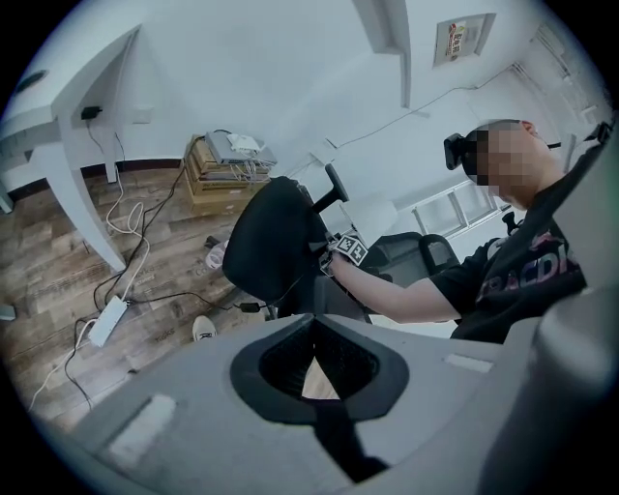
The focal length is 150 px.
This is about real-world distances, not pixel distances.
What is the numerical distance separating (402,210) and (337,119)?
0.91 metres

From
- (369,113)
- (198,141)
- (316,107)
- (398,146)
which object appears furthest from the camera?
(398,146)

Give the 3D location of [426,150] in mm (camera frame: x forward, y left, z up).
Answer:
(960, -1022, 827)

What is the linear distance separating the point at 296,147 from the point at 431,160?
119.2cm

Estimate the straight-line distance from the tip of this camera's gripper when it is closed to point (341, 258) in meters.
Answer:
0.38

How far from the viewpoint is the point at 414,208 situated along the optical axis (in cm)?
105.5

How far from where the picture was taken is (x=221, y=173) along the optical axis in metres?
0.66

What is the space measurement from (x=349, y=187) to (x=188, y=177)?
1322 mm

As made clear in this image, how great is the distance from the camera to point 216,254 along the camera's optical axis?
630mm

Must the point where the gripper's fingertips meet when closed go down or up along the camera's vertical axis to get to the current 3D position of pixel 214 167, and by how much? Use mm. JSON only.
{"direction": "up", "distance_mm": 428}

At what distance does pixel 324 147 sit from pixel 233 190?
0.86 meters

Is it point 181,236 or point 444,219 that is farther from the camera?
point 444,219

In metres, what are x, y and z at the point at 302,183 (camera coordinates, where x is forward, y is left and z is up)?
(1.541, 0.089, 0.666)

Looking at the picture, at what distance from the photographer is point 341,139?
1.12 m

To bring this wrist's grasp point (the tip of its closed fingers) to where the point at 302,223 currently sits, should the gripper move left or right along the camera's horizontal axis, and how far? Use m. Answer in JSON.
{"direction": "left", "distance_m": 0.040}

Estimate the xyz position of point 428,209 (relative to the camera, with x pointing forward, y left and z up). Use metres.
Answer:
(1.045, -1.024, 0.297)

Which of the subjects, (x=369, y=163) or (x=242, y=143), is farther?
(x=369, y=163)

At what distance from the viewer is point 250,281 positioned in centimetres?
34.1

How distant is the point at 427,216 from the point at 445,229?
207 millimetres

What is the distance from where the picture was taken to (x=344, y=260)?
0.47m

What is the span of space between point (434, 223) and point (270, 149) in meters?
1.49

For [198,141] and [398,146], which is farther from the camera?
[398,146]

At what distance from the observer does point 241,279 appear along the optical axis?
0.32 m

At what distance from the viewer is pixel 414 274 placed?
2.476 feet

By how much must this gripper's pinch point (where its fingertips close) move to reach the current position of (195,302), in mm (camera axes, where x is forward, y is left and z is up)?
(468, 565, -232)

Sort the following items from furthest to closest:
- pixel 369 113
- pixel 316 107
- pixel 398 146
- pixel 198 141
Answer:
1. pixel 398 146
2. pixel 369 113
3. pixel 316 107
4. pixel 198 141

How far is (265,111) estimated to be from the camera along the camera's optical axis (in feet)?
2.18
